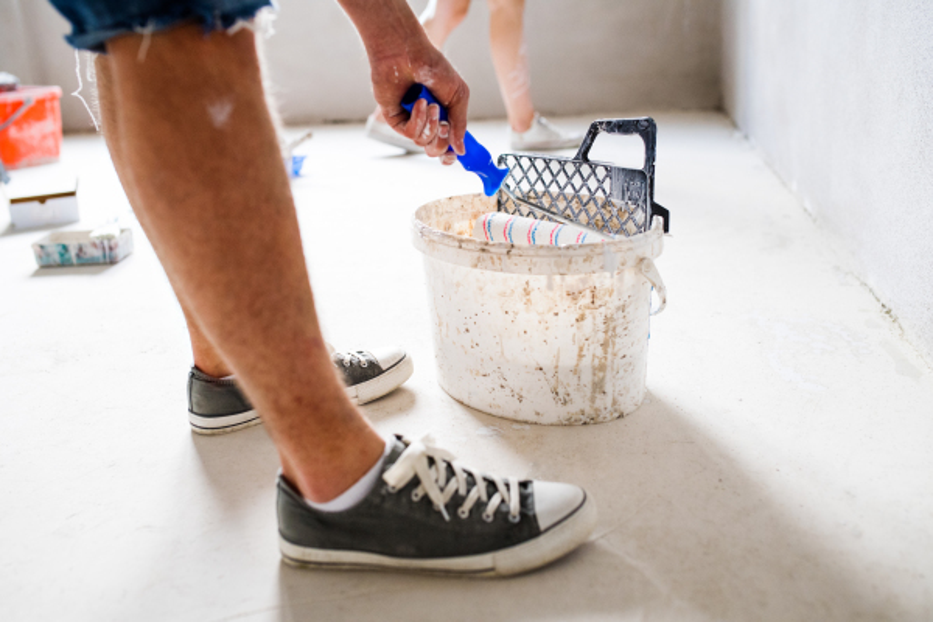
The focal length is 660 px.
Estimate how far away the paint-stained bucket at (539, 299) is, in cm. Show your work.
Opposite edges: (429, 305), (665, 305)
Real size ≈ 30.7 cm
Size in the image = 665 - 429 = 236 px
Distance from the camera = focal length * real size / size in the image = 660 * 30.7 / 236 = 85.9 cm
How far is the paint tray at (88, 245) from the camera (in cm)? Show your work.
Opposite edges: (33, 250), (132, 244)
Real size ≈ 24.4 cm
Size in the image = sqrt((132 - 33)^2 + (250 - 244)^2) = 99 px
Distance from the camera = focal length * real size / size in the image = 660 * 24.4 / 99 = 162.7 cm
